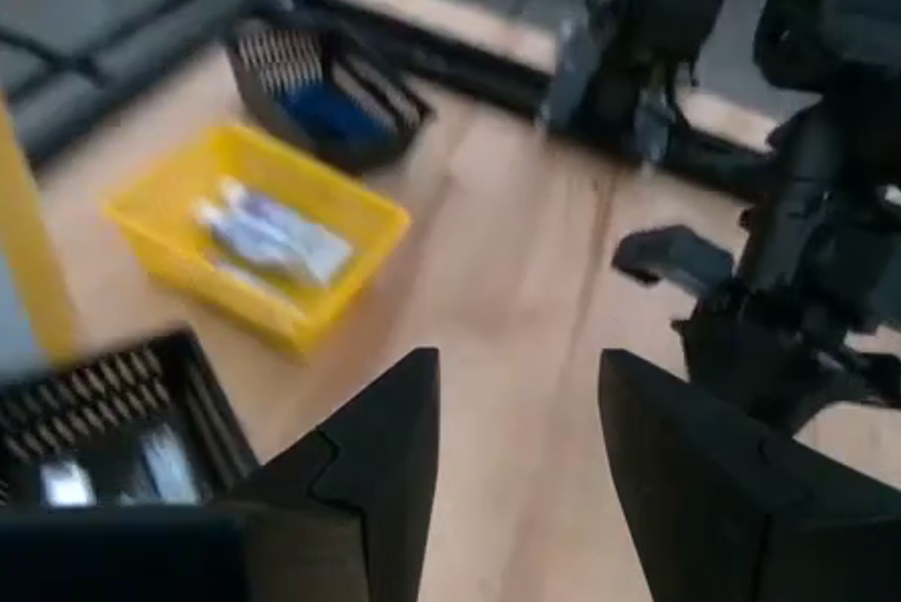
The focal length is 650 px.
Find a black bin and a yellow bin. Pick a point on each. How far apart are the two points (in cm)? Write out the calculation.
Black bin: pixel (330, 101), depth ~ 56.0 cm
Yellow bin: pixel (192, 270), depth ~ 37.4 cm
Offset across the image ~ 15.1 cm
Depth offset = 56.0 - 37.4 = 18.6 cm
Total distance = sqrt(offset across the image**2 + depth offset**2) = sqrt(15.1**2 + 18.6**2) = 24.0 cm
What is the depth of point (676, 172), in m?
0.615
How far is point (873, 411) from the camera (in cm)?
47.2
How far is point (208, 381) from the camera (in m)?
0.318
